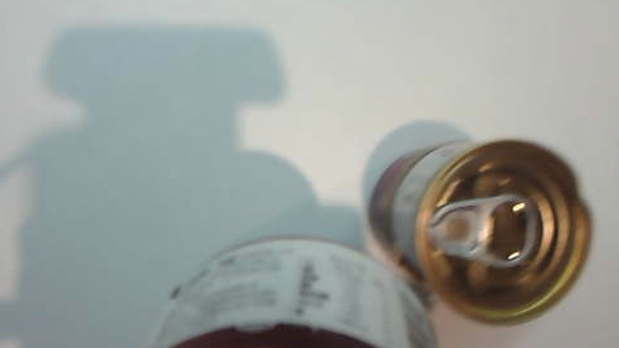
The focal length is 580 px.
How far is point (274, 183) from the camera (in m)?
0.230
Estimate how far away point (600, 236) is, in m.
0.253
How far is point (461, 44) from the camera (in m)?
0.242
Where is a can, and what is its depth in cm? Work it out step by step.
Position in the image: (487, 221)
Edge pixels: (479, 146), (479, 319)
Span in the image = 319 - 146 = 173 px
Real span ≈ 5.0 cm
Distance = focal length · real span / span in the image = 580 · 5.0 / 173 = 16.8 cm
